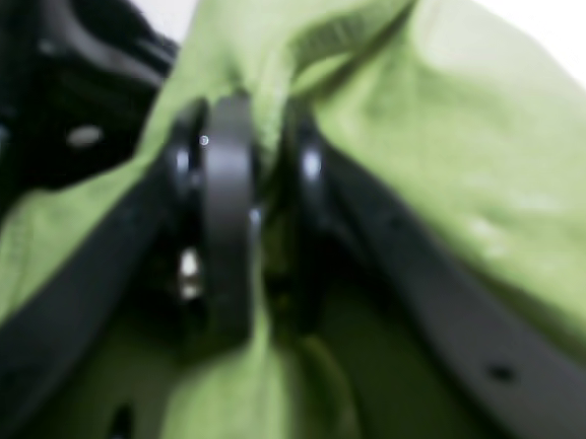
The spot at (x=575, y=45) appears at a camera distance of 17.4 cm.
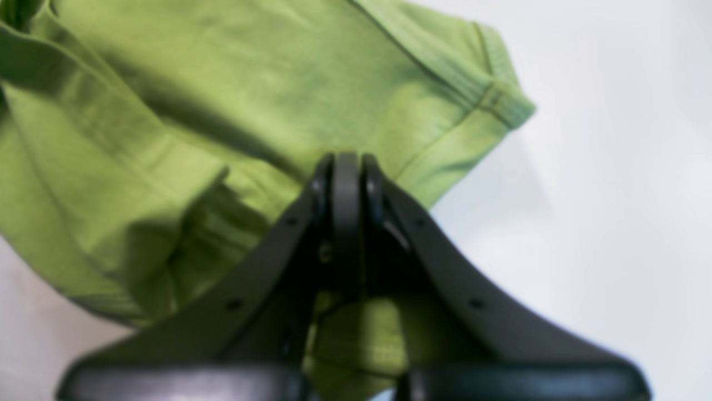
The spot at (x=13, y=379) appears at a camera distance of 11.6 cm.
